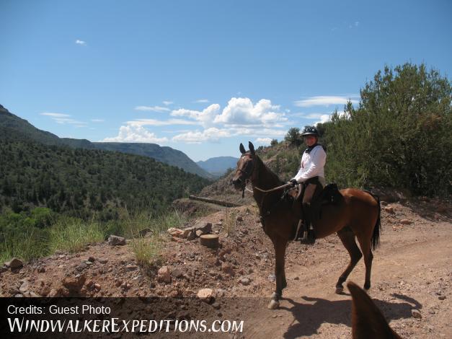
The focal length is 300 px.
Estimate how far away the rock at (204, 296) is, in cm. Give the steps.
Edge pixels: (197, 295), (214, 295)
Physical size ≈ 30.3 cm
Size in pixels = 214 - 197 = 17 px
Depth = focal length · physical size / size in pixels = 300 · 30.3 / 17 = 534.7 cm
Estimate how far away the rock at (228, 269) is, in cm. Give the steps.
Edge pixels: (221, 266), (235, 271)
Physical size ≈ 31.4 cm
Size in pixels = √((235 - 221)² + (271 - 266)²) = 15 px
Depth = focal length · physical size / size in pixels = 300 · 31.4 / 15 = 628.0 cm
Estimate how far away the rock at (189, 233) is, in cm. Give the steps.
Edge pixels: (181, 235), (195, 235)
Physical size ≈ 35.6 cm
Size in pixels = 195 - 181 = 14 px
Depth = focal length · physical size / size in pixels = 300 · 35.6 / 14 = 762.9 cm
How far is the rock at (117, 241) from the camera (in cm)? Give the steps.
Edge pixels: (107, 239), (126, 242)
Physical size ≈ 42.6 cm
Size in pixels = √((126 - 107)² + (242 - 239)²) = 19 px
Depth = focal length · physical size / size in pixels = 300 · 42.6 / 19 = 672.6 cm
